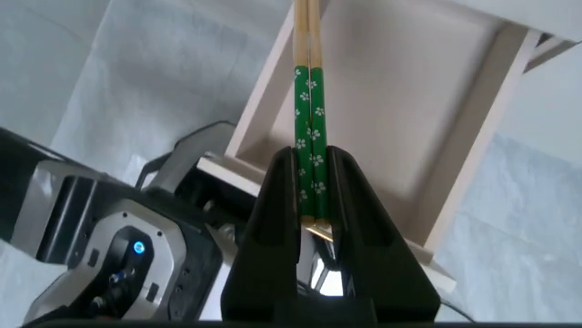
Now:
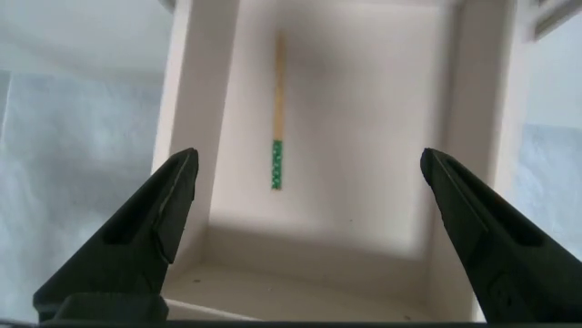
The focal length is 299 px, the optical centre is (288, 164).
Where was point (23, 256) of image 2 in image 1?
[91, 138]
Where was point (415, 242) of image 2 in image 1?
[411, 189]
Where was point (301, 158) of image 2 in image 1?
[347, 109]
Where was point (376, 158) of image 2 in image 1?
[401, 123]
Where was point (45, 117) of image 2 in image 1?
[134, 29]
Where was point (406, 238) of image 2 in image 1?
[405, 184]
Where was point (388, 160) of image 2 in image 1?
[410, 127]
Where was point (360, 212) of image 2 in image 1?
[378, 159]
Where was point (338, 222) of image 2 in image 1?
[360, 162]
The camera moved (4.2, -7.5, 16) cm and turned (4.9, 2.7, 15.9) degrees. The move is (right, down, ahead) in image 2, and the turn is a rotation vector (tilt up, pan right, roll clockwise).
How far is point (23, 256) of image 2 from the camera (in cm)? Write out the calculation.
In image 1: (91, 138)
Lens distortion: small
Corrected for the turn = (91, 138) rotated by (-4.9, -2.7, -15.9) degrees = (73, 222)
Disparity in x = 73 - 23 = 50 px
Pixels from centre = 73 - 288 = -215 px
Depth = (focal length · move right - pixels from centre · move ahead) / disparity = (299 · 4.2 - (-215) · 16) / 50 = (1255.8 - (-3440)) / 50 = 4695.8 / 50 = 93.9 cm
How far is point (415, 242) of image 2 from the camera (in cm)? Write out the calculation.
In image 1: (411, 189)
Lens distortion: small
Corrected for the turn = (411, 189) rotated by (-4.9, -2.7, -15.9) degrees = (401, 181)
Disparity in y = 181 - 242 = -61 px
Pixels from centre = 181 - 164 = 17 px
Depth = (focal length · move down - pixels from centre · move ahead) / disparity = (299 · (-7.5) - 17 · 16) / (-61) = (-2242.5 - 272) / (-61) = -2514.5 / (-61) = 41.2 cm
